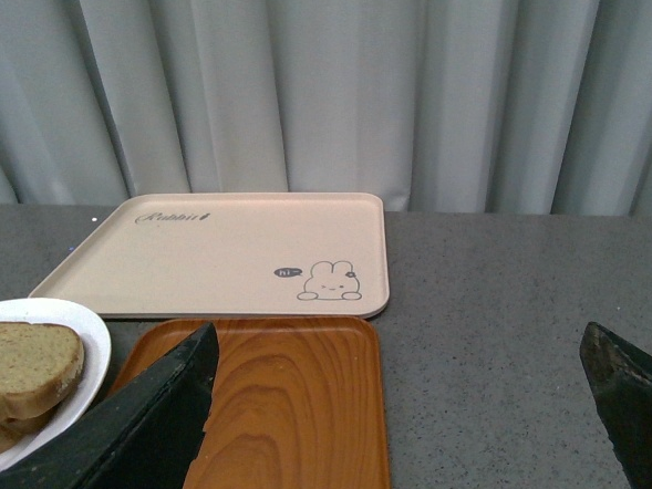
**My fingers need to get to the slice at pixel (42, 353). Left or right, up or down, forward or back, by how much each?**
25.8 cm to the left, 18.8 cm down and 17.8 cm forward

